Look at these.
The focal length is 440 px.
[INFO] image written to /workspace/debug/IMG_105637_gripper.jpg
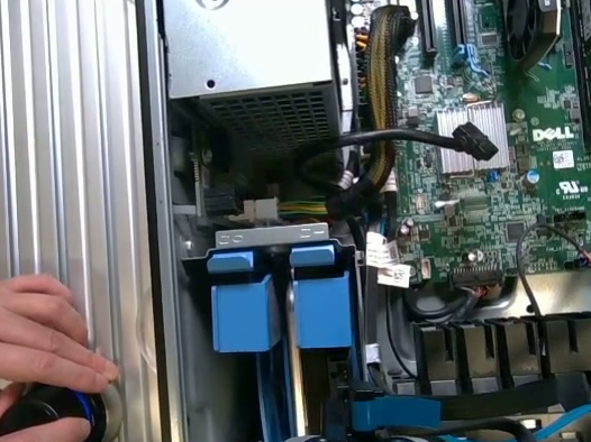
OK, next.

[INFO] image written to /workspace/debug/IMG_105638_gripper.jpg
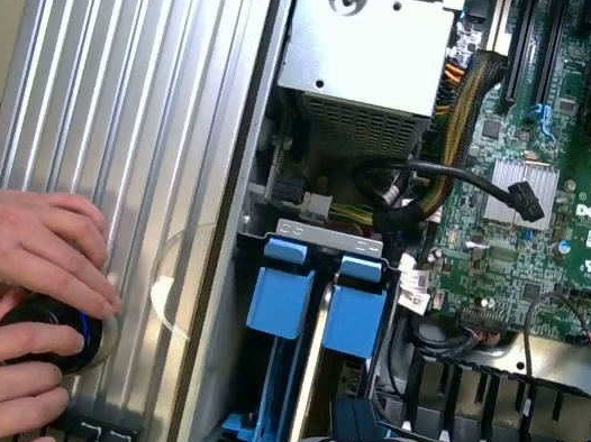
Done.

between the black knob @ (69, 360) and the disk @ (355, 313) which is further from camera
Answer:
The black knob.
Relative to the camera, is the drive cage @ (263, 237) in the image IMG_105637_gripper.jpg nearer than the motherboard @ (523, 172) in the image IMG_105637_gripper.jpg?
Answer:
Yes.
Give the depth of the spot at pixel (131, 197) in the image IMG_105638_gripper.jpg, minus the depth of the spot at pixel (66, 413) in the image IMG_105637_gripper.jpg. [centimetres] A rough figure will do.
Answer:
7 centimetres.
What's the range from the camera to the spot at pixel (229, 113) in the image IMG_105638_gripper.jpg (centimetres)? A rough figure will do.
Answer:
36 centimetres.
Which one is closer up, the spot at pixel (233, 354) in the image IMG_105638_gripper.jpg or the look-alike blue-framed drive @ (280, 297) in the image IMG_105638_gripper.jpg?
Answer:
The look-alike blue-framed drive @ (280, 297) in the image IMG_105638_gripper.jpg.
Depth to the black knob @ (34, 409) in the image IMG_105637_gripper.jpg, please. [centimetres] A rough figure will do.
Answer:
29 centimetres.
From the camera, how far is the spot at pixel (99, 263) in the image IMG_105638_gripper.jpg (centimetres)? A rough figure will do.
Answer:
34 centimetres.
